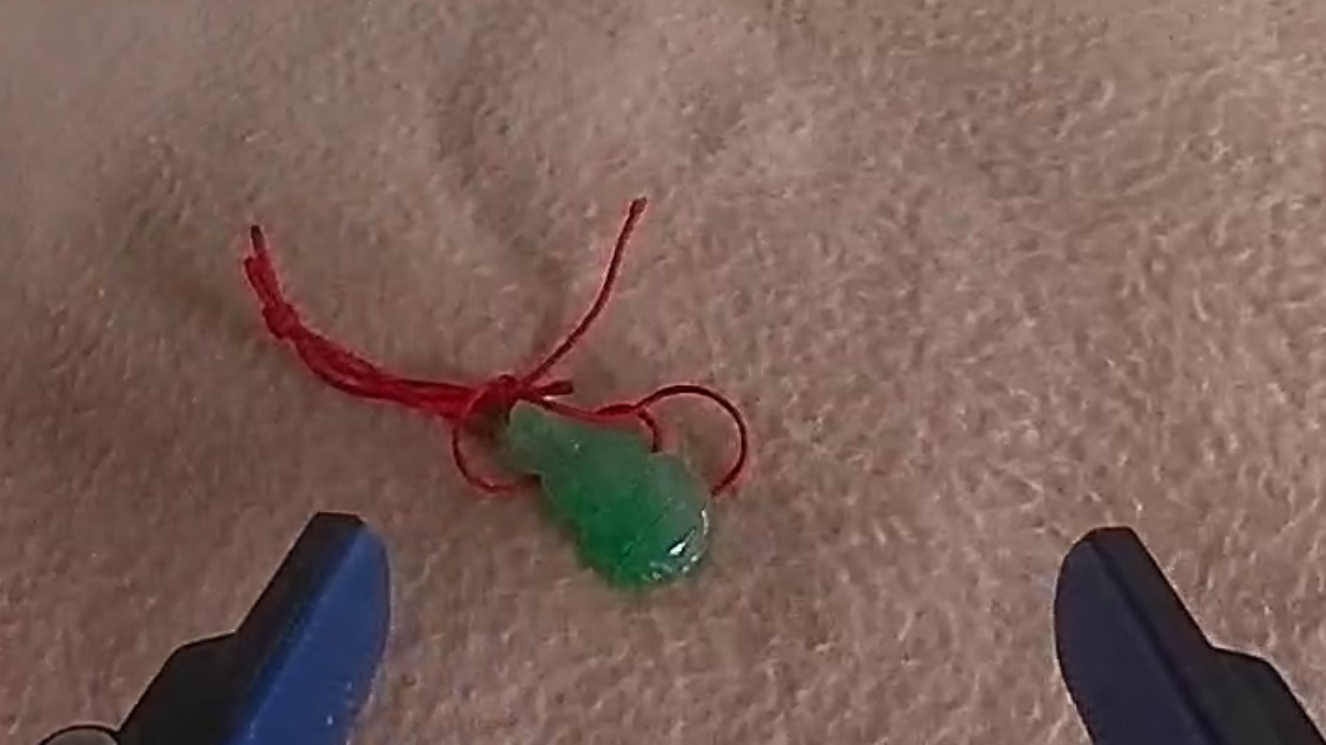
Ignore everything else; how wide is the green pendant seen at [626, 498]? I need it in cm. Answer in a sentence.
The width of the green pendant seen at [626, 498] is 1.5 cm.
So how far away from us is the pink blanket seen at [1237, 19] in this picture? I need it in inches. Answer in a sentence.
From the viewpoint of this photo, the pink blanket seen at [1237, 19] is 6.9 in away.
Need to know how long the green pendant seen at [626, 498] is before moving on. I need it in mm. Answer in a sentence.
The longest visible dimension of the green pendant seen at [626, 498] is 26 mm.
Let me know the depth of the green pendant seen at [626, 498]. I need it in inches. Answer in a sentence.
The estimated depth of the green pendant seen at [626, 498] from the camera is 5.5 in.
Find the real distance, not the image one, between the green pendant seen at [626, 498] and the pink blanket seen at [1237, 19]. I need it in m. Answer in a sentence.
From the green pendant seen at [626, 498] to the pink blanket seen at [1237, 19] it is 0.125 m.
